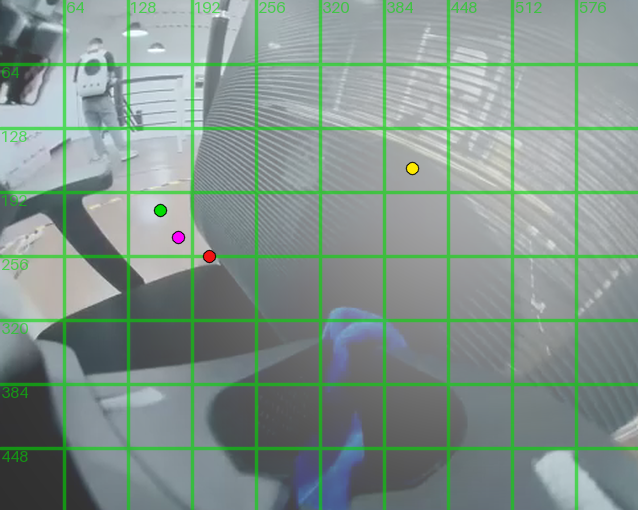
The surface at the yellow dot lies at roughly eleven centimetres from the camera.
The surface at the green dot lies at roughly one hundred nineteen centimetres from the camera.
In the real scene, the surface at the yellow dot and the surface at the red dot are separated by one hundred nine centimetres, point to point.
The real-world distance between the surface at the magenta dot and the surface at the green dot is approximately thirty-seven centimetres.
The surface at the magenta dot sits one hundred six centimetres from the camera.
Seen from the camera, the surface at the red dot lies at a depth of one hundred centimetres.
